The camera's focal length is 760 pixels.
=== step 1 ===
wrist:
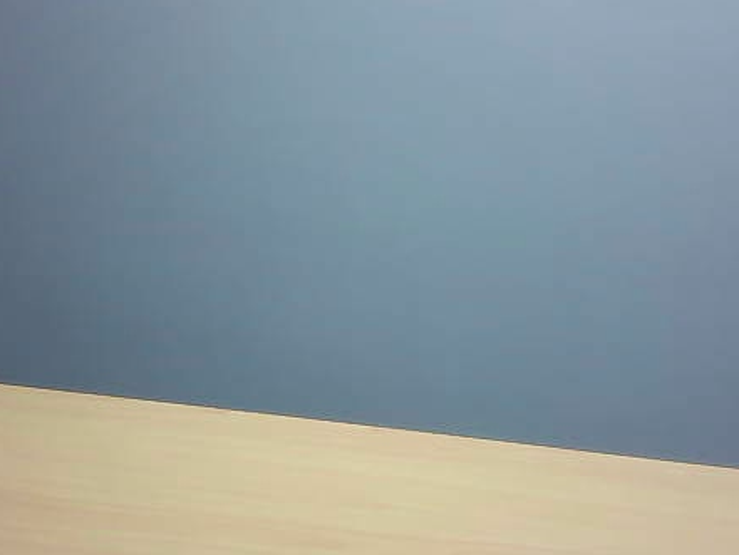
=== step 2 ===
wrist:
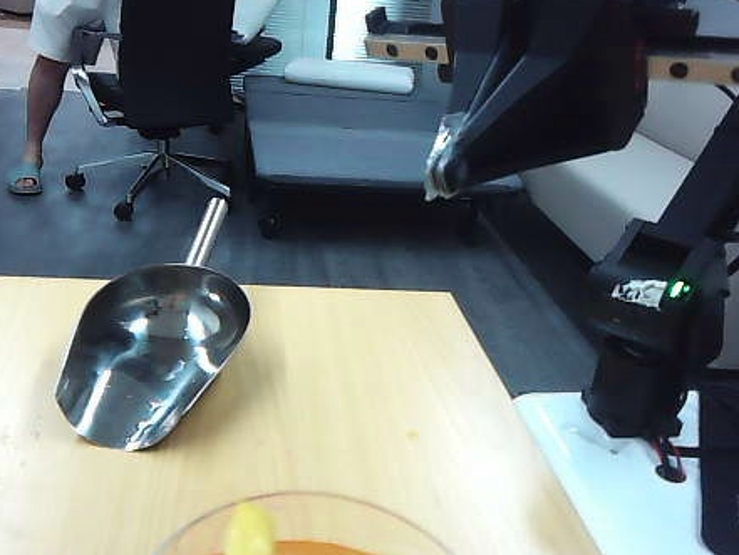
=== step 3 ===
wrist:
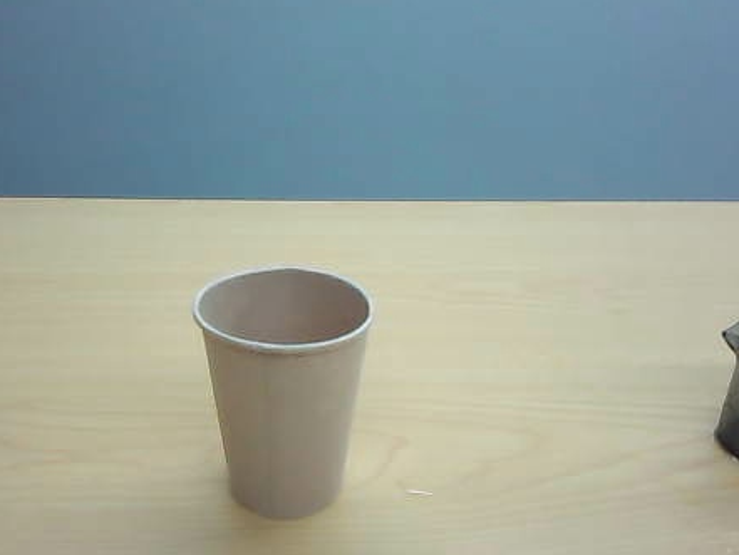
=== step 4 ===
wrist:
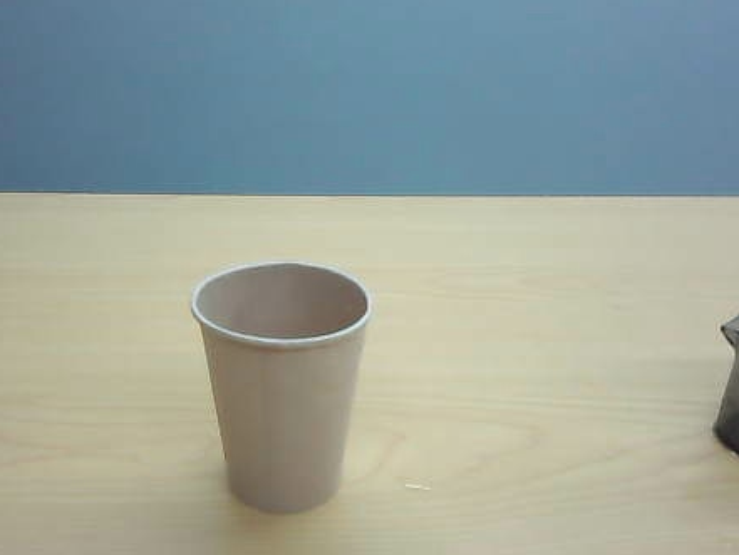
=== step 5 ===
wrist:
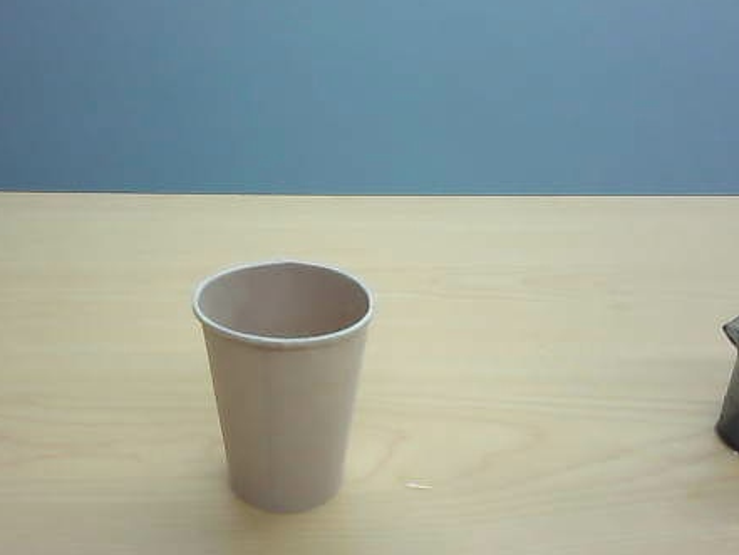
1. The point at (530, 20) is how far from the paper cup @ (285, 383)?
19.5 in or so.
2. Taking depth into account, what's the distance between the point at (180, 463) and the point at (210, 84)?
approx 16.4 in
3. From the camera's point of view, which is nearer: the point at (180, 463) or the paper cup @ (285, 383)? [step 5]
Going with the paper cup @ (285, 383).
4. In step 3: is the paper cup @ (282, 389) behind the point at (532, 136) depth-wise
no
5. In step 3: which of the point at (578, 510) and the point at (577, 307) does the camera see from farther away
The point at (577, 307).
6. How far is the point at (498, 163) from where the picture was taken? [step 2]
About 10.9 in from the camera.
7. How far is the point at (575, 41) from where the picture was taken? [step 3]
Somewhere near 27.0 in.
